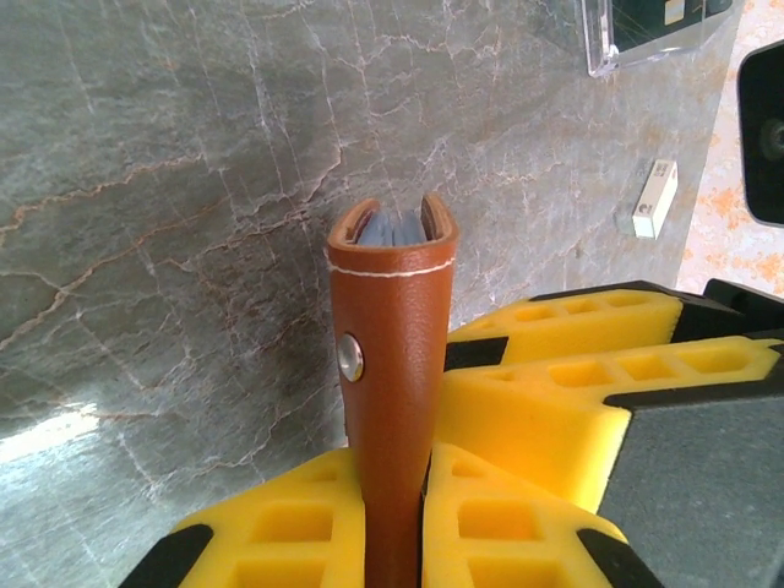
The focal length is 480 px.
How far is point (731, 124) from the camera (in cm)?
53.8
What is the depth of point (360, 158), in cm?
14.2
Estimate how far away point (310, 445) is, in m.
0.155
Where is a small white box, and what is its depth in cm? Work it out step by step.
Location: (659, 189)
Endpoints: (640, 237), (672, 160)
Span in the image = √((672 − 640)² + (237 − 160)²) = 83 px
Physical span ≈ 6.3 cm
Distance from the camera = focal length × physical span / span in the image = 480 × 6.3 / 83 = 36.4 cm
